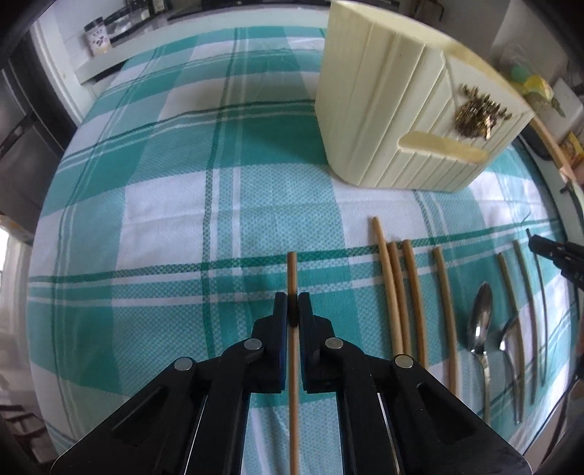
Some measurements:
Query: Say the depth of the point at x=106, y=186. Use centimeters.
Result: About 16 centimeters.
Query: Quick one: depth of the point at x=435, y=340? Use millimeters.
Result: The depth is 131 millimeters.
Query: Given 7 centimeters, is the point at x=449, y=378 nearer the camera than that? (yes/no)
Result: no
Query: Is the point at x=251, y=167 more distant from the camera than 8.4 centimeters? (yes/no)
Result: yes
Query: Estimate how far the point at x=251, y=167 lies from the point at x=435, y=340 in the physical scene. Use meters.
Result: Roughly 0.20 meters.
